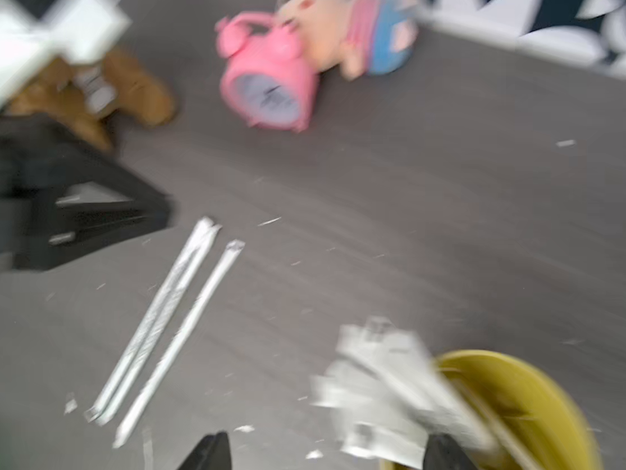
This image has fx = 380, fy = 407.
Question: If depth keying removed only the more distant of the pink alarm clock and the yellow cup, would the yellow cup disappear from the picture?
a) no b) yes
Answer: a

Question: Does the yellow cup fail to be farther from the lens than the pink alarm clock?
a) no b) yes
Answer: b

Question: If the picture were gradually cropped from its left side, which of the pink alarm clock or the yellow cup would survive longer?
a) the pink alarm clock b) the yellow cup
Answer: b

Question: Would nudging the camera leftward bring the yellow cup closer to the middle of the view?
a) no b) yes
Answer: a

